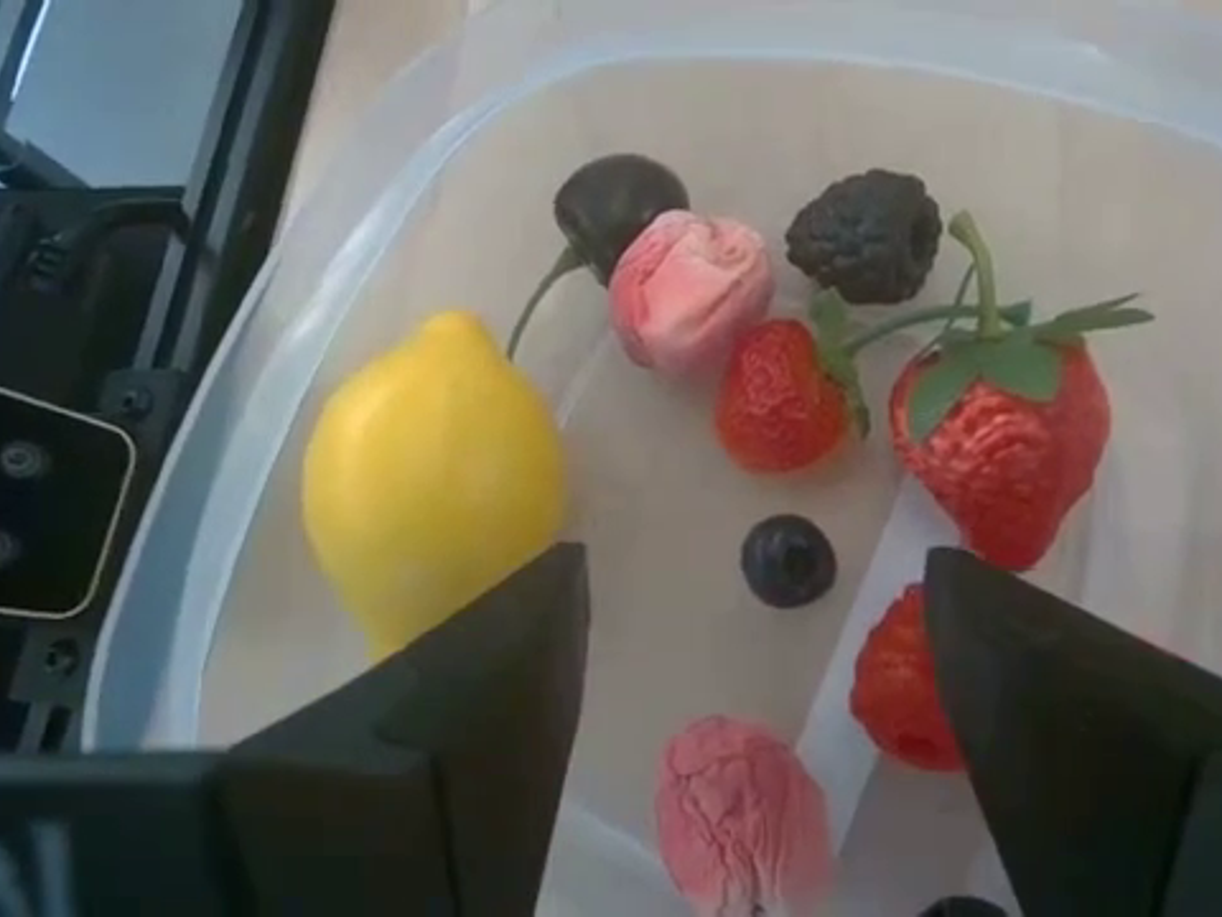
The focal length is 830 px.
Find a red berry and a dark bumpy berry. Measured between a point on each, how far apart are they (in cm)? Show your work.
Red berry: at (782, 403), depth ≈ 13.2 cm
Dark bumpy berry: at (861, 238), depth ≈ 13.6 cm
Gap in the image plane ≈ 3.1 cm
Depth gap = 13.6 - 13.2 = 0.4 cm
Distance = sqrt(gap in the image plane^2 + depth gap^2) = sqrt(3.1^2 + 0.4^2) = 3.1 cm
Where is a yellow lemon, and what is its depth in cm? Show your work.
Pixel: (431, 449)
Opposite edges: (316, 555), (540, 395)
Apparent size = sqrt((540 - 316)^2 + (555 - 395)^2) = 275 px
True size ≈ 4.5 cm
Depth = focal length * true size / apparent size = 830 * 4.5 / 275 = 13.6 cm
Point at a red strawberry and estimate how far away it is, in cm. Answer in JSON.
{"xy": [897, 709], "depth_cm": 11.4}
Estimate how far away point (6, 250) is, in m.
0.177
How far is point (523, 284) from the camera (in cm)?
18.8
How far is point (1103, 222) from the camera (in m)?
0.152
